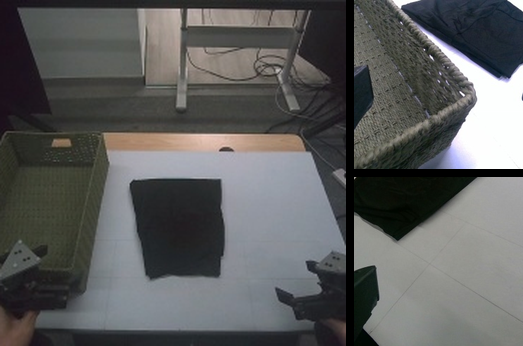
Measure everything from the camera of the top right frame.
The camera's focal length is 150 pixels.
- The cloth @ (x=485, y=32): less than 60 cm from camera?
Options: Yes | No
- Yes
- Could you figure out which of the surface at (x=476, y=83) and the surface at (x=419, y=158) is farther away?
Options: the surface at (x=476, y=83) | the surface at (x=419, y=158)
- the surface at (x=476, y=83)
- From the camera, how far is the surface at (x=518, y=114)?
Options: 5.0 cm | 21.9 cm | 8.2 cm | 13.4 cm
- 21.9 cm
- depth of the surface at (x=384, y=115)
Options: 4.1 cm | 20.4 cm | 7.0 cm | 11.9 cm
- 20.4 cm
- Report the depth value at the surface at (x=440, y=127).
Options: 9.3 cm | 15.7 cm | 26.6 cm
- 9.3 cm
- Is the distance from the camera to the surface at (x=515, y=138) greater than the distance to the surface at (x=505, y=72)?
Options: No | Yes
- No
